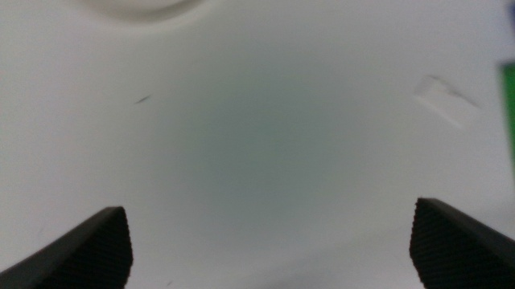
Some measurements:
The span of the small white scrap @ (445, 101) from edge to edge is 1.0 inches.
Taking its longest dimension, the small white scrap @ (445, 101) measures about 2.2 inches.
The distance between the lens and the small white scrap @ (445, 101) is 12.4 inches.
